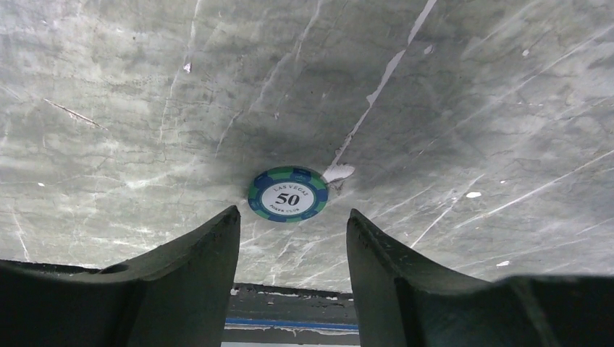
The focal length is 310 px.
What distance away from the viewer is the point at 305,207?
0.536ft

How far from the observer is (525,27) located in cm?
10.3

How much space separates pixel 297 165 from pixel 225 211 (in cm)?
3.8

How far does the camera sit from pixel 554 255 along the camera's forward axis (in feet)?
0.769

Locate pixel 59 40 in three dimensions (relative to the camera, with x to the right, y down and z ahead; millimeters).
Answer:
(-76, -42, 96)

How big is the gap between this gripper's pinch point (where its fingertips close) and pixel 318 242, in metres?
0.053

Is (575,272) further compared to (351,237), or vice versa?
(575,272)

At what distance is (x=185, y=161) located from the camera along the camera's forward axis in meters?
0.137

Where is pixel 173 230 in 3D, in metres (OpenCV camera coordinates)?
(-0.075, 0.031, 0.175)

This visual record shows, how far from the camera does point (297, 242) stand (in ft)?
0.634

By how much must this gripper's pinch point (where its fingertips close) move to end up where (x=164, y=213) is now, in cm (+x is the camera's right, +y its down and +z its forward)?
(-6.8, 0.3, 1.4)

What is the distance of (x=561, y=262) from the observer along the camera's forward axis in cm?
24.4

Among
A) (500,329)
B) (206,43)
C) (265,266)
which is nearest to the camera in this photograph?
(500,329)

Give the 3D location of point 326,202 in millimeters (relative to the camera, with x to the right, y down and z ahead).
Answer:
(11, 14, 162)

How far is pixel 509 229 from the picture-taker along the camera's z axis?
20.1cm

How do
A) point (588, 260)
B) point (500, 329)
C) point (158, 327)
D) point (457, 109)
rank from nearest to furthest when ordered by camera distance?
point (500, 329)
point (158, 327)
point (457, 109)
point (588, 260)

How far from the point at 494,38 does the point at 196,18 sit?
0.322ft

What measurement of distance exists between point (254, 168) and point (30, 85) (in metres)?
0.085

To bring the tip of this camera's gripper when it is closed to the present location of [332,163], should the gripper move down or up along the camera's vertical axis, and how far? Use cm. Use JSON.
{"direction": "up", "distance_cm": 2.3}

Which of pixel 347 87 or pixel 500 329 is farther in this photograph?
pixel 347 87

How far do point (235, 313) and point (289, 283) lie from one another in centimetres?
6.8

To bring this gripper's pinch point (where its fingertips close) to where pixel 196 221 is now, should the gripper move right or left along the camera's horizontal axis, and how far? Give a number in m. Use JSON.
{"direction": "left", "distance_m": 0.054}

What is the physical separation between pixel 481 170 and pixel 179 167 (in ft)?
0.477

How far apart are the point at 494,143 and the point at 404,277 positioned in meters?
0.104

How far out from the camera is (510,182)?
164 millimetres

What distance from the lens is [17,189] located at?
0.469 ft

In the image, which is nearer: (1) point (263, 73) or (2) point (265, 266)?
(1) point (263, 73)
